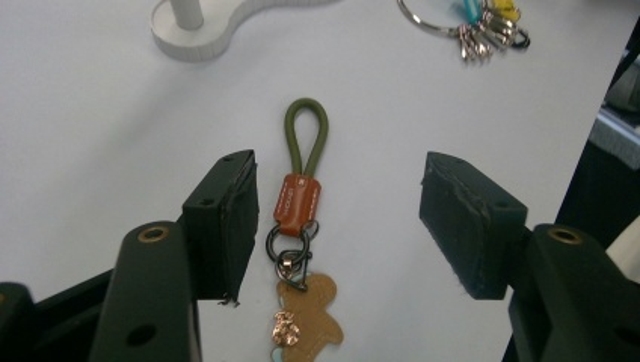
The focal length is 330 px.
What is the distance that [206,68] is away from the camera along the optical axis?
25.0 cm

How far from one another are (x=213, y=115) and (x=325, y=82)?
91 mm

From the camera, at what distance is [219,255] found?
0.259ft

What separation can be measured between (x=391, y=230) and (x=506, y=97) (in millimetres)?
167

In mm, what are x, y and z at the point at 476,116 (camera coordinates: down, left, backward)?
(-54, -130, -272)

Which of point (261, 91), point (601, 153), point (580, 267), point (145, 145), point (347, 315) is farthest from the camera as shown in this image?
point (601, 153)

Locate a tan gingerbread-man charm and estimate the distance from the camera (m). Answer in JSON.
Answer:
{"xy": [310, 317], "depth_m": 0.194}

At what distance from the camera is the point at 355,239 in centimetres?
21.9

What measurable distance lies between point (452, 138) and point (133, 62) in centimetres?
25.1

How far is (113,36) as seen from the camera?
0.814 feet

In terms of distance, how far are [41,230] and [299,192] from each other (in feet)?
0.509

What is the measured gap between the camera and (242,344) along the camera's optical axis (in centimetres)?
18.6

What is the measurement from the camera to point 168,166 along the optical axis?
218 mm

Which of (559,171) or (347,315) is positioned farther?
(559,171)

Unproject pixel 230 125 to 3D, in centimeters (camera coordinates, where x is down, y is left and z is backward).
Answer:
(-4.0, 6.5, -23.6)

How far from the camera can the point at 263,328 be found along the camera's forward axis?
191 millimetres

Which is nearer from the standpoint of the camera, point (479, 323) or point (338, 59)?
point (479, 323)

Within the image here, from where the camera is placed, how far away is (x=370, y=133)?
250mm
